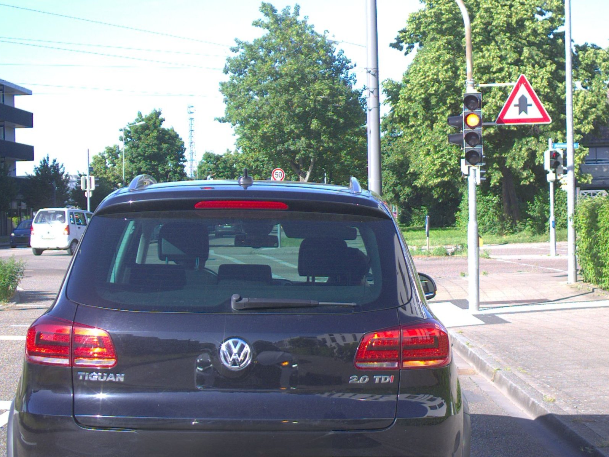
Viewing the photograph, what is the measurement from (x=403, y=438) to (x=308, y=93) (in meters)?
62.4

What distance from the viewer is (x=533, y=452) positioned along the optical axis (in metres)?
8.58

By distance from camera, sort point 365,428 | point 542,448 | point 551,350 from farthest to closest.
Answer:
point 551,350 > point 542,448 > point 365,428

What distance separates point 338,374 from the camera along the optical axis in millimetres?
4652

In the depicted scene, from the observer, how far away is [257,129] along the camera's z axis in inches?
2668

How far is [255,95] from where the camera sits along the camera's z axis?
6873 cm

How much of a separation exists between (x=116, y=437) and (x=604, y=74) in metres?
49.2

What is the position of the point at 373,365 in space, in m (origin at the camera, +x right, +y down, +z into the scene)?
(0.25, 0.49, 4.71)

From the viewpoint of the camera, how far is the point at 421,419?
187 inches

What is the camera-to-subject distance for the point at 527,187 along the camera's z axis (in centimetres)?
5292

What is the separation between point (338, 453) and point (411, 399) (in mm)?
349

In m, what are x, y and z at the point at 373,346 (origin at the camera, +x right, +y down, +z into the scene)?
(0.25, 0.42, 4.73)

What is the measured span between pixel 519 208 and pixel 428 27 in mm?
8031

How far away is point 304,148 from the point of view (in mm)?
68590

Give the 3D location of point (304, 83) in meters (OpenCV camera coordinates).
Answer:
(0.02, -7.46, 67.44)

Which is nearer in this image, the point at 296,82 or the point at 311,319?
the point at 311,319

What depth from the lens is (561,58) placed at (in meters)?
52.5

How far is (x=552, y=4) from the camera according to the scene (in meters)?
49.1

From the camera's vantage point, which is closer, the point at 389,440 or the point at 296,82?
the point at 389,440

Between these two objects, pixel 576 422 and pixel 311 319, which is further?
pixel 576 422

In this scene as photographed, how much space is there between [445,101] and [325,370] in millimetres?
48158

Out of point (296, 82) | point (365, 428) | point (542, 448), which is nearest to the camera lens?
point (365, 428)

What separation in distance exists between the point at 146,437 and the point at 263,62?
64831mm
